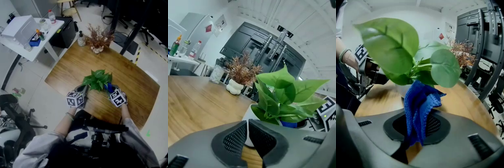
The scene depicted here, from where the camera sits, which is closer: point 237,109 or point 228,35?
point 237,109

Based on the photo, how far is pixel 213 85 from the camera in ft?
1.104

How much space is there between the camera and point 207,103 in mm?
173

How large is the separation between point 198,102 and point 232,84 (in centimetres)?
24.5

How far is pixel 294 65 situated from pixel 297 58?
14.6 cm

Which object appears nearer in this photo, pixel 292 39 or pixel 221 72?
pixel 221 72

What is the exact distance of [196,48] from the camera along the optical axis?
1.587 feet

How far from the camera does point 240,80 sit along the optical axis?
390 mm

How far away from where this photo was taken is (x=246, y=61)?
0.378 metres

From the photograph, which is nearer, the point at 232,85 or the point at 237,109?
the point at 237,109

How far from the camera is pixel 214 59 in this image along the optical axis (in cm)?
216.7

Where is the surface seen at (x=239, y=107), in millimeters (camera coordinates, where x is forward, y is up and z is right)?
(285, -112, -60)

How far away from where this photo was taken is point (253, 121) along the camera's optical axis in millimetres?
91

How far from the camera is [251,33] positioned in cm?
80.5

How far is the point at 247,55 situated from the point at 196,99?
1.184ft

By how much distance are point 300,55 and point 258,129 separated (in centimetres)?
124.9

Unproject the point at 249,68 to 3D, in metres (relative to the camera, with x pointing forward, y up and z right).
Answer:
(0.379, 0.094, -0.017)

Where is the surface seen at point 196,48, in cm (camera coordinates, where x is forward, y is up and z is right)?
(47.9, 39.9, -58.4)

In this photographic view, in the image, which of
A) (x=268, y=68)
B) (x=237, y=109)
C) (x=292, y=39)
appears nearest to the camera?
(x=237, y=109)

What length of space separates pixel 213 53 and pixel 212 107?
2.497 m

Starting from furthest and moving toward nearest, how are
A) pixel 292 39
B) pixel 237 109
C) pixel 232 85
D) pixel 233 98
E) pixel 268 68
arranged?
pixel 292 39 → pixel 268 68 → pixel 232 85 → pixel 233 98 → pixel 237 109

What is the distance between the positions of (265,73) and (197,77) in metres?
0.704

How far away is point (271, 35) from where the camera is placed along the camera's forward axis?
0.686 meters
